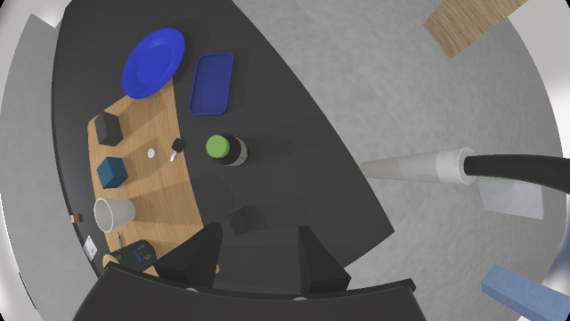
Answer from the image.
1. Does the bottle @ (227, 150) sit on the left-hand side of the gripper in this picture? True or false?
true
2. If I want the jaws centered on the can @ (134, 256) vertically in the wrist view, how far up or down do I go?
down 20.6 cm
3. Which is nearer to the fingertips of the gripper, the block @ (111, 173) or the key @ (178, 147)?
the key
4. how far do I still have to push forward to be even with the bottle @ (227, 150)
17.1 cm
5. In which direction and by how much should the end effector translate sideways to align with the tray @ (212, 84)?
left 12.8 cm
